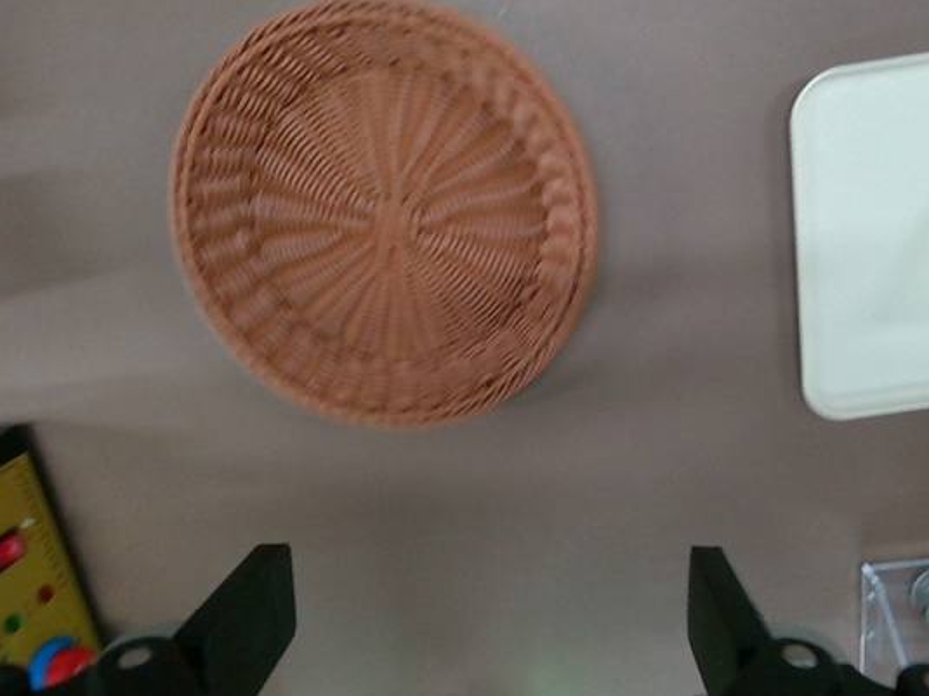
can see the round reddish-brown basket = Yes
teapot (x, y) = Teapot not found
